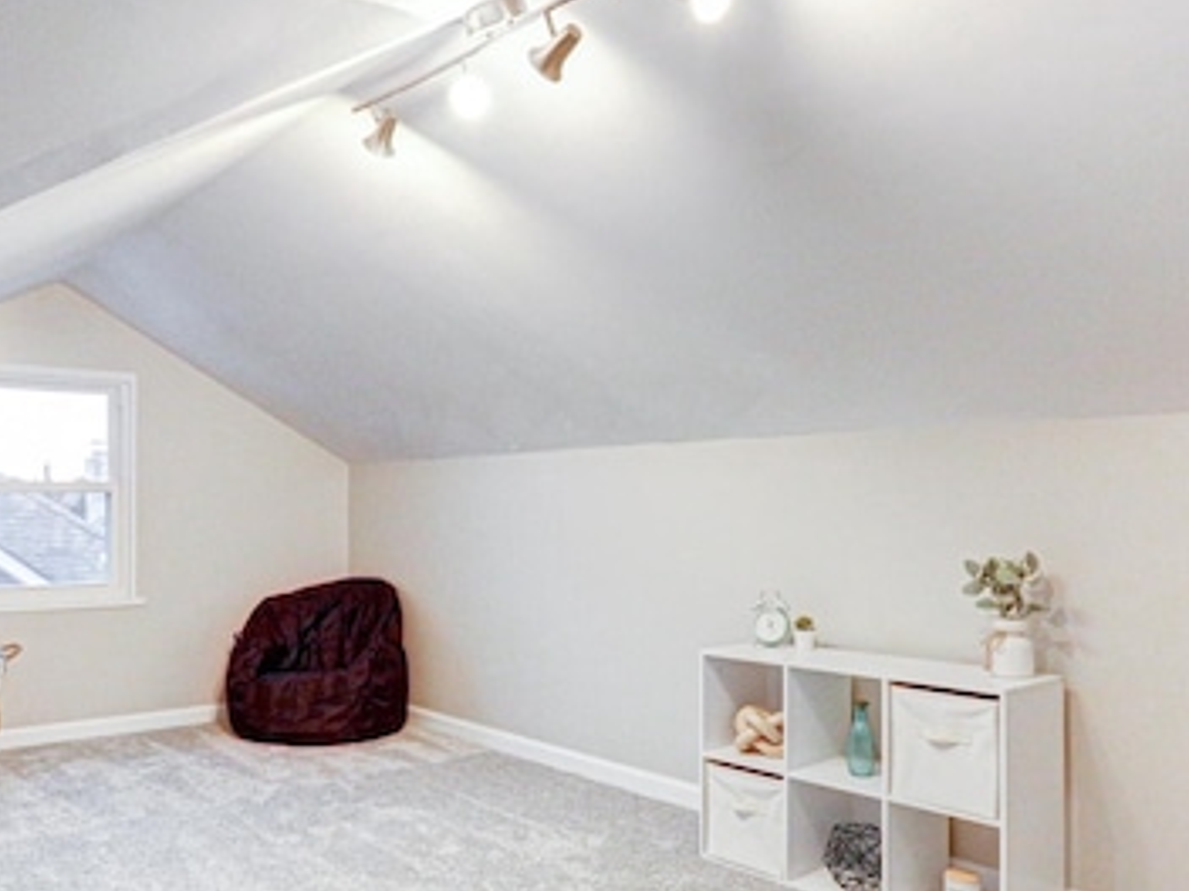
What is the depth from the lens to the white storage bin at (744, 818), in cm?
356.1
